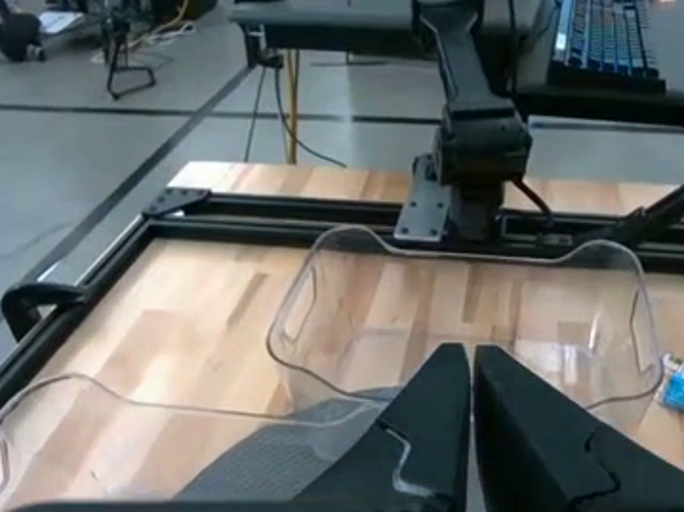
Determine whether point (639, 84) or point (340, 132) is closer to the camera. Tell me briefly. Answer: Point (639, 84).
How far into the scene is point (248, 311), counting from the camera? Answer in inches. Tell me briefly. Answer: Somewhere near 24.4 in.
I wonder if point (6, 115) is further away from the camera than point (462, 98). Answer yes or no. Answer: yes
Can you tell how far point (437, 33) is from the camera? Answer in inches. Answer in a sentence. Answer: I'd say 26.5 in.
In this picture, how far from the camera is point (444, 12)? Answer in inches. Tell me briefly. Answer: 27.0 in, roughly.
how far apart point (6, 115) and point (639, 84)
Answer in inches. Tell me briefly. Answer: Close to 139.0 in.
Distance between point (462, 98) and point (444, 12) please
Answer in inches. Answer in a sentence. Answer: It comes to 6.1 in.
